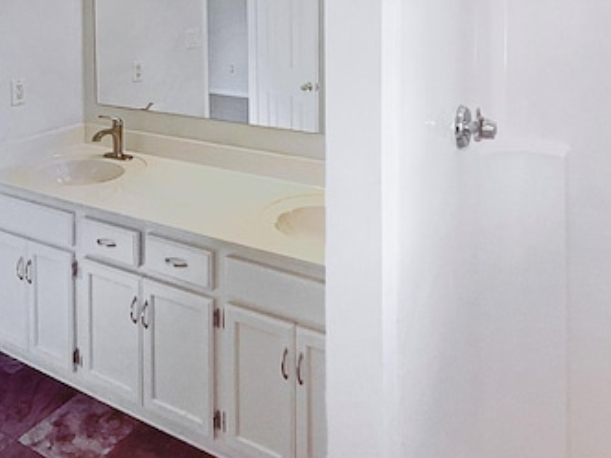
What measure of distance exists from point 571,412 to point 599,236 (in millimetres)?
444

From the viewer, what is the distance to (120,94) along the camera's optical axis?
312 cm

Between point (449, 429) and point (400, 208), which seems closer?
point (400, 208)

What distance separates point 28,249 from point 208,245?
34.4 inches

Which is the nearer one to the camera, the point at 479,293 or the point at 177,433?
the point at 479,293

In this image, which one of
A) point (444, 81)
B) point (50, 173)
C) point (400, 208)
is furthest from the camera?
point (50, 173)

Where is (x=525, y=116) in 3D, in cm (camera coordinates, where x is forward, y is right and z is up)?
(187, 52, 27)

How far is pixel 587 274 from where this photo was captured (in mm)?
1839

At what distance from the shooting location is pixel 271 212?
233cm

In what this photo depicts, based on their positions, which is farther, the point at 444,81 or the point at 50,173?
the point at 50,173

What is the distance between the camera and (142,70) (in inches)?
119

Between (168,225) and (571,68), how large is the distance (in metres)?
1.13

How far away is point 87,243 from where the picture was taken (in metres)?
2.48

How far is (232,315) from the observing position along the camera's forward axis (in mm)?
2109

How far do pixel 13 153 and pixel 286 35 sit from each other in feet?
3.86

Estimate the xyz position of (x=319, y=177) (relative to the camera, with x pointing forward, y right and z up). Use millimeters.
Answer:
(2546, 46, 163)

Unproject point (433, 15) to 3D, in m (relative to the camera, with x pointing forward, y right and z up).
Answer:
(1.36, 0.22, 0.36)

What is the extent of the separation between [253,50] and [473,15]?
3.50ft

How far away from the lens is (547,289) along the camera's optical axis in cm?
187

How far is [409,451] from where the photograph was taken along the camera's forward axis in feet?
4.24

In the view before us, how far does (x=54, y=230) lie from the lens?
2575mm

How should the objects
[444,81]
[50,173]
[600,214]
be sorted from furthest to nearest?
[50,173] → [600,214] → [444,81]

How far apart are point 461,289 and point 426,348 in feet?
1.06
